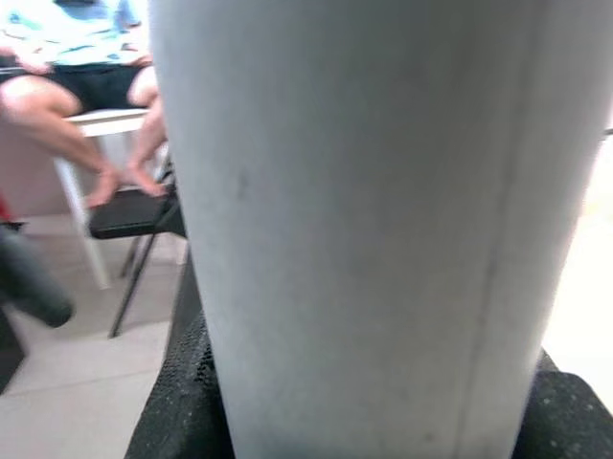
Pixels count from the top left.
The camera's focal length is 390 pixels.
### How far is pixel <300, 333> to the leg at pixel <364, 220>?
1.9 cm

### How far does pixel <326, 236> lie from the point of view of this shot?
4.7 cm

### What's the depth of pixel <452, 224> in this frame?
4.6 cm

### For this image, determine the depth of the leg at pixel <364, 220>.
4.6 cm

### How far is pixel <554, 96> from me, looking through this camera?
4.3 cm

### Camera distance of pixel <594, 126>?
4.6 cm

